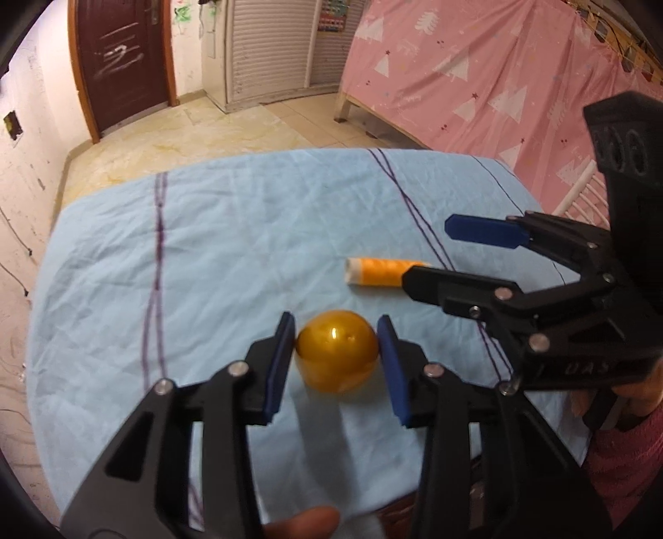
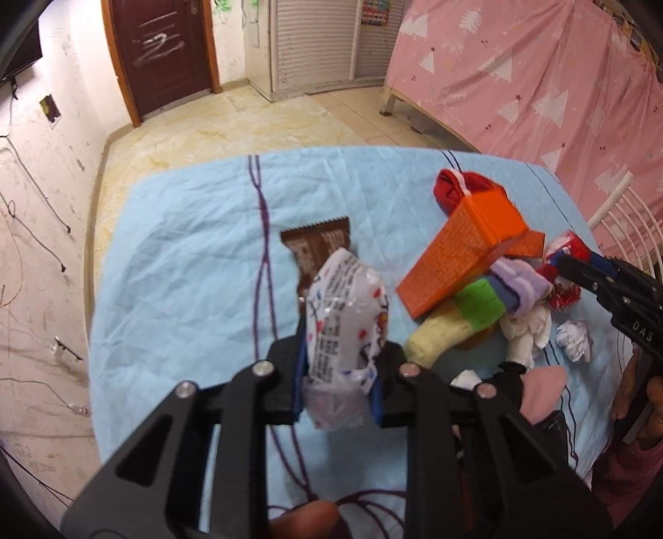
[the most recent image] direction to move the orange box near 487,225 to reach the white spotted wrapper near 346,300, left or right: left
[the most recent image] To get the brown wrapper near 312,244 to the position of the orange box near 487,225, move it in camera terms 7.0 cm to the right, 0.2 cm up and 8.2 cm back.
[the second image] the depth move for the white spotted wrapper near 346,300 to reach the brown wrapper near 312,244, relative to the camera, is farther
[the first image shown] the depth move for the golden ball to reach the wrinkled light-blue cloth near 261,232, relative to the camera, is farther
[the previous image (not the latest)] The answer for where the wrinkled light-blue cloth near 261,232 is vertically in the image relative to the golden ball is up.
